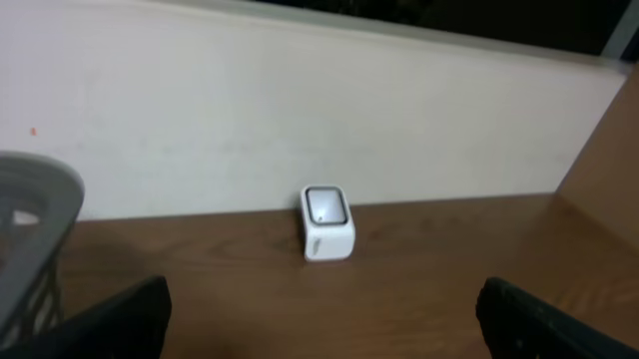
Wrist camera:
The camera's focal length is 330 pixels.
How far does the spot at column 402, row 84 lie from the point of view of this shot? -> 59.8 centimeters
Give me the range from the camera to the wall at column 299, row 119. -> 57.0 centimeters
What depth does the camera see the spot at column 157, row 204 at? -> 57.9 centimeters
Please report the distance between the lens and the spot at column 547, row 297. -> 60.2 centimeters
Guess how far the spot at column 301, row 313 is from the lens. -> 48.0 centimeters
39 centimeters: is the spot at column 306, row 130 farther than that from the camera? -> yes
